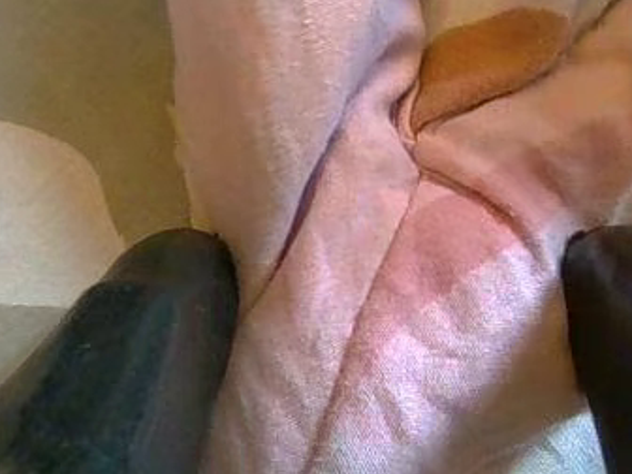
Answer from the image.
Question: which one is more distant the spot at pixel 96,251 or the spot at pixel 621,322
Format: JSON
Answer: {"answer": "spot at pixel 96,251"}

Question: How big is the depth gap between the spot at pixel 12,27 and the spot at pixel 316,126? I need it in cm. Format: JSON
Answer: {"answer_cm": 2.5}

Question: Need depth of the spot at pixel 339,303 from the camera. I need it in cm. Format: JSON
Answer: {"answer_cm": 9.1}

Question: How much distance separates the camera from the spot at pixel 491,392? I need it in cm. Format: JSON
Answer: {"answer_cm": 9.5}

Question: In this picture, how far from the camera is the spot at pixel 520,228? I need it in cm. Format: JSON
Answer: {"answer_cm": 9.5}

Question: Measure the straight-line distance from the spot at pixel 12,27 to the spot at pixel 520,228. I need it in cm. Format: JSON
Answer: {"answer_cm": 7.8}

